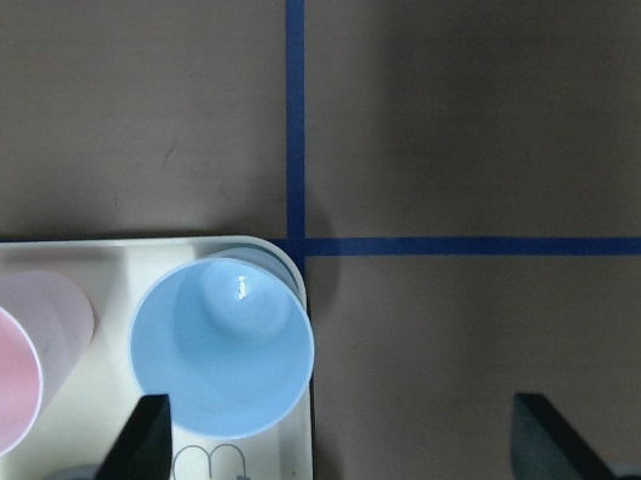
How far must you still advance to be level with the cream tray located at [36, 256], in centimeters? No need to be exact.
15 cm.
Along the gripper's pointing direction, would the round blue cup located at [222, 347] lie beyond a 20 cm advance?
No.
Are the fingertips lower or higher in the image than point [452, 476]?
Higher.
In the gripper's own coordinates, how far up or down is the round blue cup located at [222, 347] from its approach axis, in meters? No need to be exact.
Down: 0.04 m.
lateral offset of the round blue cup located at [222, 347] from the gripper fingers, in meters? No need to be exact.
Left: 0.06 m.
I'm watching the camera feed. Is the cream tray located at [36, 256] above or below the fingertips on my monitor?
Above.
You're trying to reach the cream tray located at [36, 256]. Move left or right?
Left.
